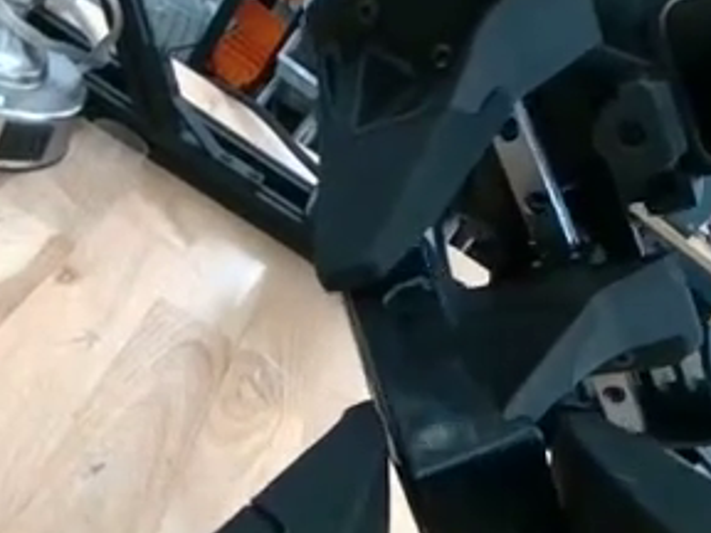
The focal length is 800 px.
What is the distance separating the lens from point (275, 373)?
0.405 meters

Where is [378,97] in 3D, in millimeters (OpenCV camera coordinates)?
(5, -31, 148)

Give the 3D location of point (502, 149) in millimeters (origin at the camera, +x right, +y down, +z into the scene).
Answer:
(35, -27, 187)

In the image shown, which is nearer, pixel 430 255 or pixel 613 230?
pixel 430 255

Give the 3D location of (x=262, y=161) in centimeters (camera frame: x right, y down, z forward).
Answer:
(-6.1, -6.9, 53.5)

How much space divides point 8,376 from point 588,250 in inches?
8.86

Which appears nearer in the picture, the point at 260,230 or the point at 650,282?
the point at 650,282

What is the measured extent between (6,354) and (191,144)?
21.7 centimetres

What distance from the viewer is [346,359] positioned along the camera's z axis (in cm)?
45.5

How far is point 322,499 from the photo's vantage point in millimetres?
74

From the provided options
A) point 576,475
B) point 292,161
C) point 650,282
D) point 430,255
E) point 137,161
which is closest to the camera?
point 576,475

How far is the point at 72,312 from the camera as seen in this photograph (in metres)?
0.354

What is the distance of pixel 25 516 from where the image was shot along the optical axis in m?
0.264

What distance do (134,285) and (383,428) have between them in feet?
1.041

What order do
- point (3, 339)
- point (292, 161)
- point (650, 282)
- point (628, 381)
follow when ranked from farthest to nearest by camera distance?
point (292, 161) → point (3, 339) → point (628, 381) → point (650, 282)

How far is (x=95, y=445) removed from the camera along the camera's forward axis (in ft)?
0.997

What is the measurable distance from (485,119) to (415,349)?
0.049 m

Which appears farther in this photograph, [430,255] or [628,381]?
[628,381]

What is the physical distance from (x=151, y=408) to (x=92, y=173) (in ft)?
0.558

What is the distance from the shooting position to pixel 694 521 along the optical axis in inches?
2.65

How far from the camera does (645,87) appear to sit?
181mm

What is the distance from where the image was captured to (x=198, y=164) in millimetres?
500

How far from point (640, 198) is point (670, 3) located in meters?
0.045
